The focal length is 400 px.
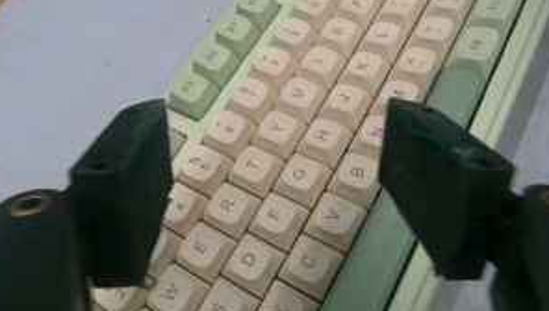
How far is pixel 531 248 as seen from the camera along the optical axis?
69mm

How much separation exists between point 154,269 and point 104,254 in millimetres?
73

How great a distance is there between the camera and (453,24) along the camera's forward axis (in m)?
0.177

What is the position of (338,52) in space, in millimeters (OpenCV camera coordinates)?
(28, -46, 183)

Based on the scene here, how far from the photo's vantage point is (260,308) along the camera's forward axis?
0.446 feet

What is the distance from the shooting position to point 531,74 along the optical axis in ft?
0.619

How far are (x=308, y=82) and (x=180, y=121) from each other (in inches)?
2.38

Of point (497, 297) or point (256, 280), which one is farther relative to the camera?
point (256, 280)

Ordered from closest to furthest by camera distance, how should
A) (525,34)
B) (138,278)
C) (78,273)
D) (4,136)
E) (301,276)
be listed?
(78,273), (138,278), (301,276), (525,34), (4,136)

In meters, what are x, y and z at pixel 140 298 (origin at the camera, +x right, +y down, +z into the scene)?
(-0.049, 0.052, 0.144)

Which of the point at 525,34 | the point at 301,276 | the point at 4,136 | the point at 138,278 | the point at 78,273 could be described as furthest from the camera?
the point at 4,136

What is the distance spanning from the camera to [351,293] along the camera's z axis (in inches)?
5.21

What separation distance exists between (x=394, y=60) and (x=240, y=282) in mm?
113

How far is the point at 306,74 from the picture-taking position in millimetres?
179

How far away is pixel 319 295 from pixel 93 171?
0.296 ft

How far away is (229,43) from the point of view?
0.191 meters

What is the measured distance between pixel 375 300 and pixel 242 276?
0.045 meters

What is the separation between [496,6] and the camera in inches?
6.93

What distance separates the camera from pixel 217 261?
5.78 inches

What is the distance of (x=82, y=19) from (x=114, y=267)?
26.9 cm

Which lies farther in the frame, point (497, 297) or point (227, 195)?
point (227, 195)

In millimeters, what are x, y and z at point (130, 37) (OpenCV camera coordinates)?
(-98, -80, 268)

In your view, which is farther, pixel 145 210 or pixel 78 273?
pixel 145 210
